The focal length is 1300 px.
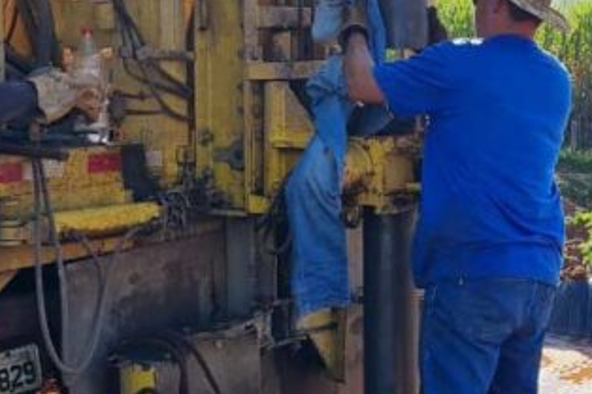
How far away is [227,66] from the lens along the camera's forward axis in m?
4.50

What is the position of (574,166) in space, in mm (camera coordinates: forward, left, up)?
(17701, -3776, 414)

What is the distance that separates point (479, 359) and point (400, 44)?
1037 mm

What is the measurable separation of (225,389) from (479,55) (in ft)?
4.68

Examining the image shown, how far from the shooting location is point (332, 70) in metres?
4.14

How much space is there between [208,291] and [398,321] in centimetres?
78

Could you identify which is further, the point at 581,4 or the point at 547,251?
the point at 581,4

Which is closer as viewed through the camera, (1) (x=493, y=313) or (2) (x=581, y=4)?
(1) (x=493, y=313)

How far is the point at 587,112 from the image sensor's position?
21.0 m

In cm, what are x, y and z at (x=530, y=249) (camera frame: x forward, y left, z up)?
(401, -72, -16)

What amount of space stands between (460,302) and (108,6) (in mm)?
1653

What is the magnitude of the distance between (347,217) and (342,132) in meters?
0.30

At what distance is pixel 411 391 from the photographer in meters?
4.33

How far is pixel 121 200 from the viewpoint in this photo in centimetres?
437

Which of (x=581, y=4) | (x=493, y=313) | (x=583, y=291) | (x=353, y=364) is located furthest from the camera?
(x=581, y=4)

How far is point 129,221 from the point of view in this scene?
4.27 metres

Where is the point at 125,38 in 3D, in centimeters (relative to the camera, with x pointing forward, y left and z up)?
(455, 60, 56)

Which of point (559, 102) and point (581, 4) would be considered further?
point (581, 4)

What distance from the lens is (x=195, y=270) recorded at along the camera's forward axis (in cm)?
465

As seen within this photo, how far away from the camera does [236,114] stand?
4.50 metres

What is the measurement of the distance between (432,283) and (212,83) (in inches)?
42.6

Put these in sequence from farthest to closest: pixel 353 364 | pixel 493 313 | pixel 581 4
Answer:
pixel 581 4
pixel 353 364
pixel 493 313

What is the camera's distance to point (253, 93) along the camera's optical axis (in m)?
4.47
